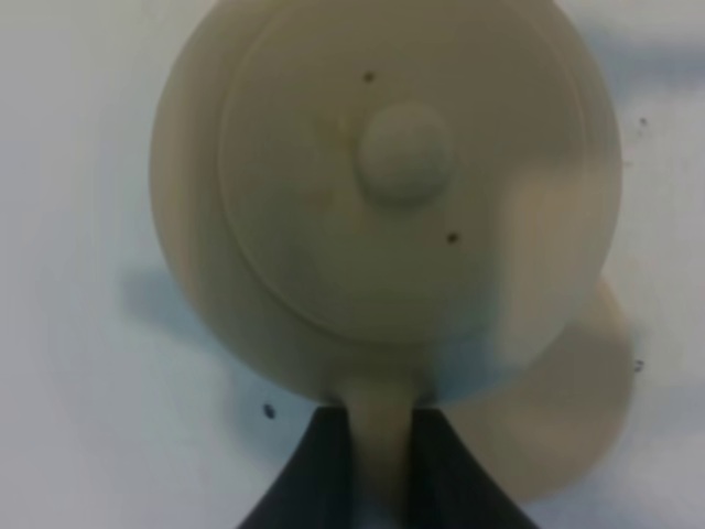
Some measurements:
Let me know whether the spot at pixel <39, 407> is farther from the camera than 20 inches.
no
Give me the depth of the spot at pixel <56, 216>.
11.9 inches
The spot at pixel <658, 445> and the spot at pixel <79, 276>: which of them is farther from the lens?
the spot at pixel <79, 276>
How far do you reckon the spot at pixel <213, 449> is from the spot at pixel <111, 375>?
2.4 inches
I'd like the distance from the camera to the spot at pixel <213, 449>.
11.9 inches
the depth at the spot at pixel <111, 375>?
12.5 inches
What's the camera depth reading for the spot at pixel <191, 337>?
11.3 inches
